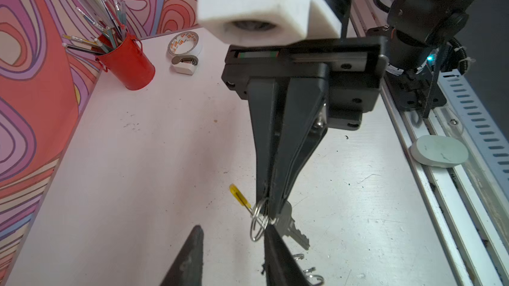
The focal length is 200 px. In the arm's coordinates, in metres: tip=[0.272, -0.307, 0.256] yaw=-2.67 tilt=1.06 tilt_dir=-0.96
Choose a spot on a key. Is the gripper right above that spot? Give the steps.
Key: at (283, 226)
Going straight down, the gripper lands at: (273, 256)
Error right in the picture ≈ 0.023 m
Error up in the picture ≈ 0.011 m
Picture right, in the arm's axes = (cos(yaw), sin(yaw)) = (cos(-2.67), sin(-2.67)) = (-0.891, -0.454)
Picture up, in the arm's axes = (-sin(yaw), cos(yaw)) = (0.454, -0.891)
Move = error right × picture right + error up × picture up = 0.023 × (-0.891, -0.454) + 0.011 × (0.454, -0.891) = (-0.015, -0.020) m
New position = tip + move = (0.272, -0.307) + (-0.015, -0.020) = (0.257, -0.327) m
Length of the move = √((-0.015)² + (-0.020)²) = 0.025 m
Lined up (within 0.02 m)? 0.025 ≥ 0.02, so no
